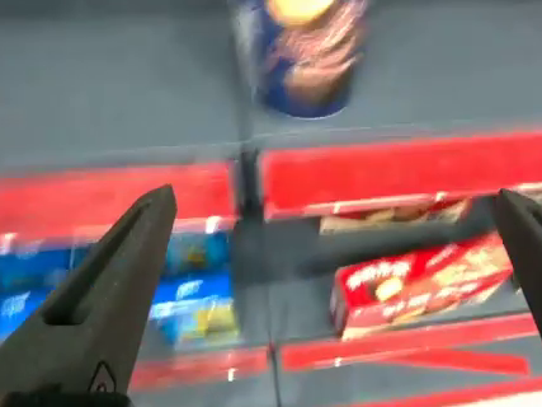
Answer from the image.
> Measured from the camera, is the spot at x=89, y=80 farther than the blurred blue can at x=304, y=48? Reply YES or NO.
YES
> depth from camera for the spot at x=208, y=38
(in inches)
Somewhere near 12.0 inches.
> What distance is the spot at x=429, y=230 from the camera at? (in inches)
About 23.8 inches from the camera.
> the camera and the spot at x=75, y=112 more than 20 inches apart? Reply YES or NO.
NO
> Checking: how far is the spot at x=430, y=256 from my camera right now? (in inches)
Looks like 19.2 inches.
